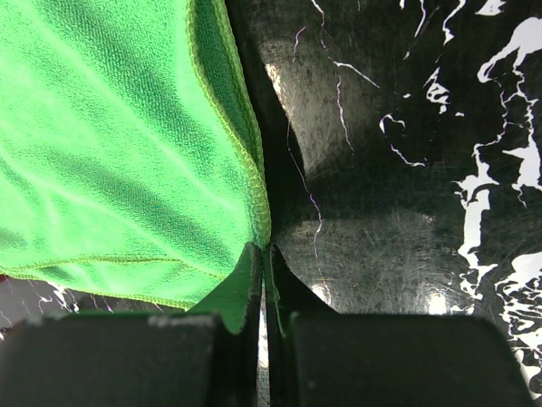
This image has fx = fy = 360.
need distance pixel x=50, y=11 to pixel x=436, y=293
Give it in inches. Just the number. 7.8
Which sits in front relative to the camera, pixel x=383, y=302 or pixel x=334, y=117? pixel x=334, y=117
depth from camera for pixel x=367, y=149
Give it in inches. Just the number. 5.2
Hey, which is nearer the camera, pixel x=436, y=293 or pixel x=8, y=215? pixel x=436, y=293
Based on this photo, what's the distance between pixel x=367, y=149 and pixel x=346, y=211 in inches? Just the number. 1.1
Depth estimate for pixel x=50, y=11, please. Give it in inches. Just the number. 5.6
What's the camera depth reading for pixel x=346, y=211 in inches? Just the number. 5.8
